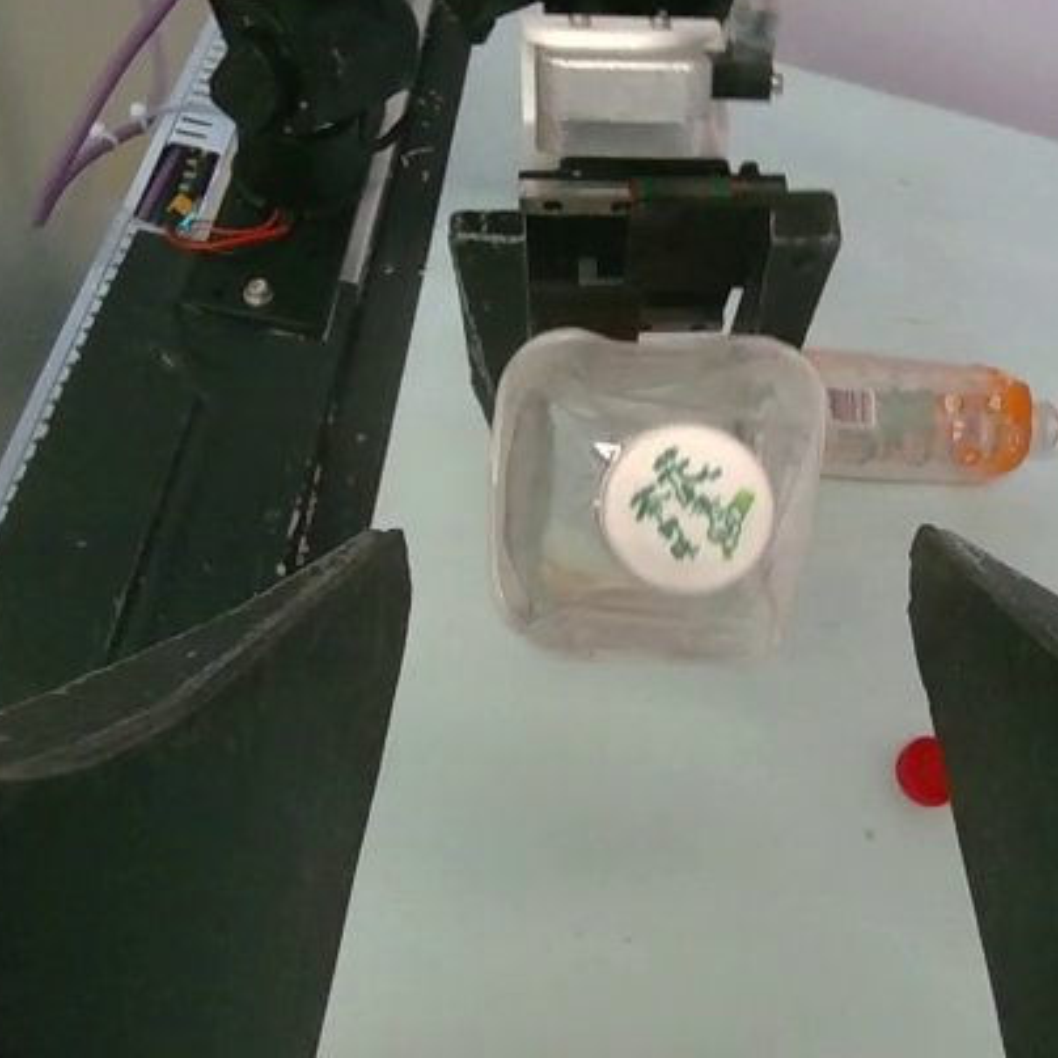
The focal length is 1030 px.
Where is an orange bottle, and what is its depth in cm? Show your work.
Position in the image: (904, 417)
Edges: (936, 481), (944, 364)
Size in the image = sqrt((944 - 936)**2 + (481 - 364)**2) = 117 px
Real size ~ 6.7 cm
Depth = focal length * real size / size in the image = 1030 * 6.7 / 117 = 59.0 cm
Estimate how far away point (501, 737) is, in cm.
45.2
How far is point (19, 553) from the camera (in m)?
0.430
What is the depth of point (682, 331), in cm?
37.4
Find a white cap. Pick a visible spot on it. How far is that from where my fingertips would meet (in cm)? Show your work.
Where the fingertips would meet: at (655, 552), depth ~ 14.9 cm
White cap: at (684, 493), depth ~ 17.6 cm
Forward = object depth - fingertip depth = 17.6 - 14.9 = 2.7 cm
Right of the fingertips ~ 0.5 cm
Down from the fingertips ~ -0.7 cm
Straight-line distance = sqrt(forward**2 + right**2 + down**2) = sqrt(2.7**2 + 0.5**2 + (-0.7)**2) = 2.8 cm
